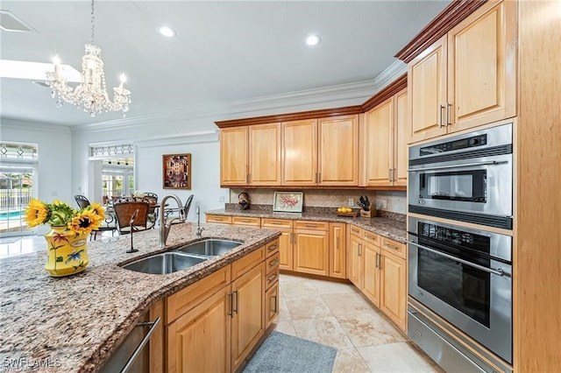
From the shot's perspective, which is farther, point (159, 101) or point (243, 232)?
point (159, 101)

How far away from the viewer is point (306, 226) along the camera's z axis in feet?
11.4

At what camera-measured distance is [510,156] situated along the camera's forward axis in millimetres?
1281

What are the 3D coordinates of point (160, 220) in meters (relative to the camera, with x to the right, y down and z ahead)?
(-0.83, 0.23, 1.68)

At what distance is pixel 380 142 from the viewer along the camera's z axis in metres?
3.04

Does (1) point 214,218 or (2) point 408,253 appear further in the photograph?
(1) point 214,218

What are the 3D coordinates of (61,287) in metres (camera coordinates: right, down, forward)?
(-0.92, 0.42, 1.02)

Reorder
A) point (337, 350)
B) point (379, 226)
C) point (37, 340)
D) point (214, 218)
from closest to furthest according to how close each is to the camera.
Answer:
1. point (37, 340)
2. point (337, 350)
3. point (379, 226)
4. point (214, 218)

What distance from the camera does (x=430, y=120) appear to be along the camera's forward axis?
1822mm

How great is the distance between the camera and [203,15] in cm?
226

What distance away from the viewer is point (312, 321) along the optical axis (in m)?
2.45

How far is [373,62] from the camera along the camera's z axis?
312cm

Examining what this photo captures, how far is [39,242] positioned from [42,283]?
6734 millimetres

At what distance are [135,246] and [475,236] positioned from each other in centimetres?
220

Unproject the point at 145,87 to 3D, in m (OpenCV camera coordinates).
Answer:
(-2.25, -1.65, 4.05)

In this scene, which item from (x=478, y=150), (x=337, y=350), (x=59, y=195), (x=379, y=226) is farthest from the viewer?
(x=59, y=195)

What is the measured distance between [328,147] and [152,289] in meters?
3.08

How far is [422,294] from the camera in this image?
189cm

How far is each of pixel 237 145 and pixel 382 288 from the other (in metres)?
3.03

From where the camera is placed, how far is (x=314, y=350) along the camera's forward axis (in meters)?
2.02

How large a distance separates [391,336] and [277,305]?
1.08 m

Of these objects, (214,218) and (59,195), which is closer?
(214,218)

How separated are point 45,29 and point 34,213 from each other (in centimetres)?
261
